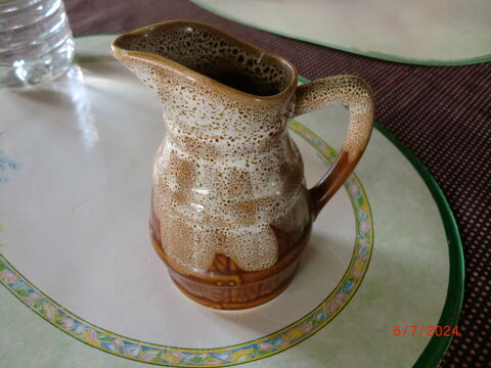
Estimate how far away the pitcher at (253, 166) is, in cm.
23.0
